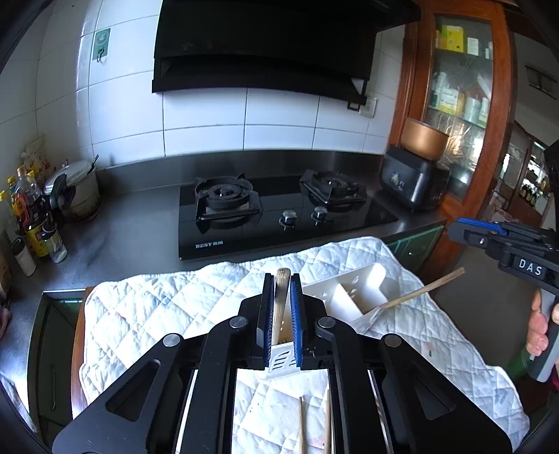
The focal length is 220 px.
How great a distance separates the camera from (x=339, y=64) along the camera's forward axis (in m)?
0.684

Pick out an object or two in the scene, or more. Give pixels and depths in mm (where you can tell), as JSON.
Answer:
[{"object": "wooden-handled spoon", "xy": [411, 295]}, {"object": "white quilted cloth", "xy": [157, 314], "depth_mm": 317}, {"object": "white plastic utensil caddy", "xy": [353, 297]}]

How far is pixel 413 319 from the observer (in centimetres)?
35.4

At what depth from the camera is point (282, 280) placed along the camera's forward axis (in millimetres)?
116

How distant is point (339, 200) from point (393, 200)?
32.0cm

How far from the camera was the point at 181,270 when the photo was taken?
0.444 metres

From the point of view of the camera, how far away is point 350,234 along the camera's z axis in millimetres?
634

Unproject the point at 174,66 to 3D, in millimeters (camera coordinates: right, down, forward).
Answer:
(-369, -546, 517)

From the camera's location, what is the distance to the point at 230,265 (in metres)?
0.435

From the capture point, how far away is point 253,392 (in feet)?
0.781

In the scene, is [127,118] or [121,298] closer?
[121,298]

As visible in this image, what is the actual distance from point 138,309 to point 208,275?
6.41 inches

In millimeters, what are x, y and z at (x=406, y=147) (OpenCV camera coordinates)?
(550, -347, 794)

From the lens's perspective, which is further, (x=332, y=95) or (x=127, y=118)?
(x=332, y=95)

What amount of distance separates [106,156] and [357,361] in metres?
0.978

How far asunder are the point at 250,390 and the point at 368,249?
17.21 inches

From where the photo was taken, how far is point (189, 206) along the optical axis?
0.659 metres
